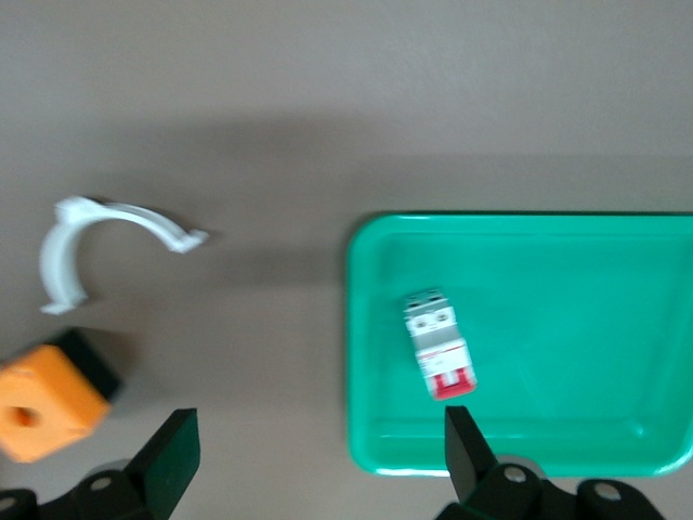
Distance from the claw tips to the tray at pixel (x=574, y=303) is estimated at 29.6 cm.
